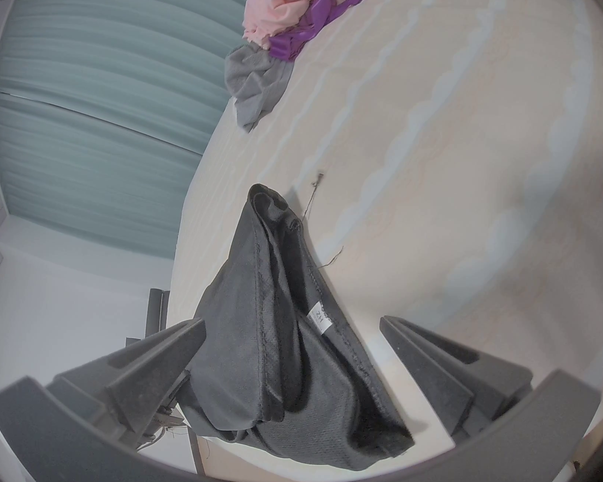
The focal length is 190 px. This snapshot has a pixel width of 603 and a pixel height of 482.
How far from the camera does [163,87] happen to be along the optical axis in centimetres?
89.7

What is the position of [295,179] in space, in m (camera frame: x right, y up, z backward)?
(-0.006, 0.060, -0.183)

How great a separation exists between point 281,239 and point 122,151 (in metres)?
1.896

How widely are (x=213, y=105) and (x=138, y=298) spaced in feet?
7.661

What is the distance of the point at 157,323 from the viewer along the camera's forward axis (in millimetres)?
1794

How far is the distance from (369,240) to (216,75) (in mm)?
1586

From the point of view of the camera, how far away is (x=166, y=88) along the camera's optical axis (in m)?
0.918

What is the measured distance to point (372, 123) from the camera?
0.122 m

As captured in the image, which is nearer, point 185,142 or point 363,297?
point 363,297

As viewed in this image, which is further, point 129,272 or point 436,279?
point 129,272

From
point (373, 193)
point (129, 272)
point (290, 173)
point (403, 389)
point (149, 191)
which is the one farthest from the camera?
point (129, 272)

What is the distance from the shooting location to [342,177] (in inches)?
5.41

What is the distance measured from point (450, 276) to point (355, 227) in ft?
0.204

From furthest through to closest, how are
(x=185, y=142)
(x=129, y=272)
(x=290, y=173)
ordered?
1. (x=129, y=272)
2. (x=185, y=142)
3. (x=290, y=173)

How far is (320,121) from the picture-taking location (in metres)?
0.170

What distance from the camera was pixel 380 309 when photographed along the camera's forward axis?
97 mm

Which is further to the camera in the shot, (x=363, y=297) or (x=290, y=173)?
(x=290, y=173)

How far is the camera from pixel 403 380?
0.079m

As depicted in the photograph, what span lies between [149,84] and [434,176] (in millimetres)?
1719

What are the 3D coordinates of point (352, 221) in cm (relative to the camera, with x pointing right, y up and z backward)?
(3.4, 1.3, -12.4)

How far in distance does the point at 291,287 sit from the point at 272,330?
0.034 meters

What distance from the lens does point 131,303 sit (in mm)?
1772

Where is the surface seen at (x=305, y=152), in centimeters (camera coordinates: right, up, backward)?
(0.5, 8.8, -17.9)
